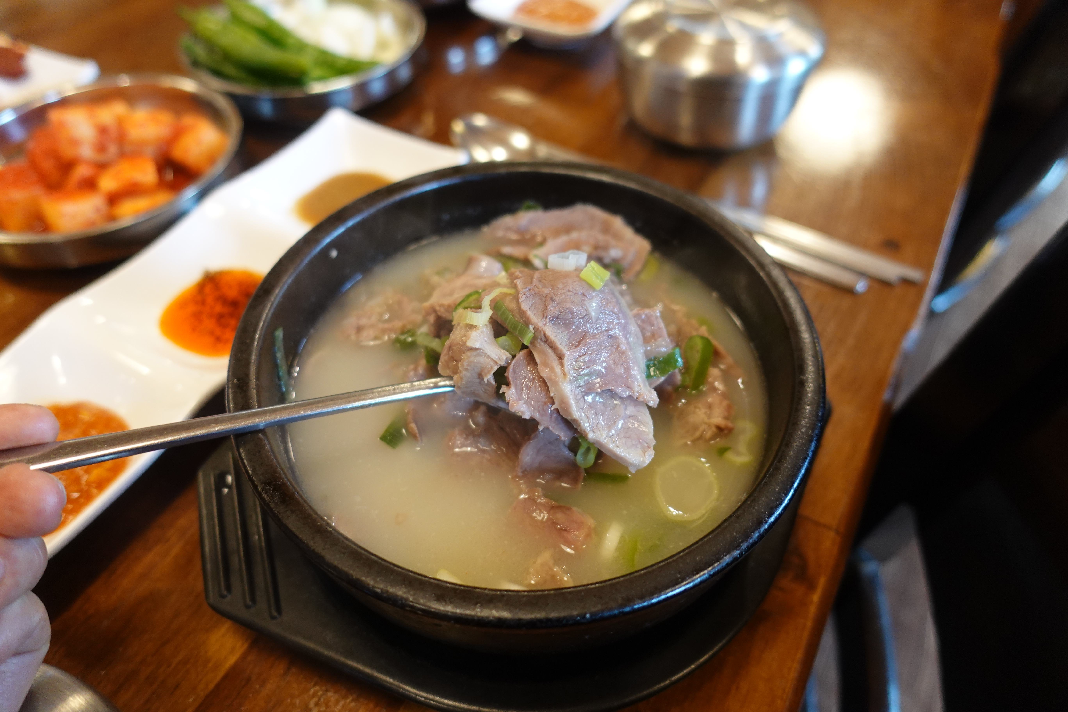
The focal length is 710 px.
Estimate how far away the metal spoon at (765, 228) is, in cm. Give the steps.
Edge pixels: (451, 121), (915, 282)
Real span across the line of sight ~ 23.6 cm
Apparent span = sqrt((915 - 451)**2 + (282 - 121)**2) = 491 px
Depth = focal length * real span / apparent span = 710 * 23.6 / 491 = 34.1 cm
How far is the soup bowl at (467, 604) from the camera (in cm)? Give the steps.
Edge pixels: (226, 402), (825, 402)
Real span across the line of sight ~ 18.7 cm
Apparent span = 825 - 226 = 599 px
Depth = focal length * real span / apparent span = 710 * 18.7 / 599 = 22.2 cm
